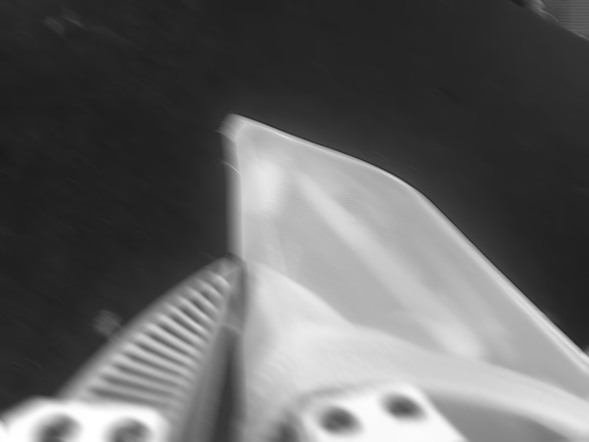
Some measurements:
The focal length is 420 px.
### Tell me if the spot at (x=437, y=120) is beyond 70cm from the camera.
no

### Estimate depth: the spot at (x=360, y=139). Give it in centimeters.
about 30.8cm

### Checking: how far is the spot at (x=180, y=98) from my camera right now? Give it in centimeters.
about 28.2cm

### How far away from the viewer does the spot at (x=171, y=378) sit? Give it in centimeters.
about 9.2cm

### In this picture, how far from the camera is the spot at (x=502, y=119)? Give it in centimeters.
about 35.3cm

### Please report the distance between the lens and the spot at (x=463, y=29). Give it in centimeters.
about 38.2cm

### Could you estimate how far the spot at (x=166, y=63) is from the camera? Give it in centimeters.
about 28.9cm

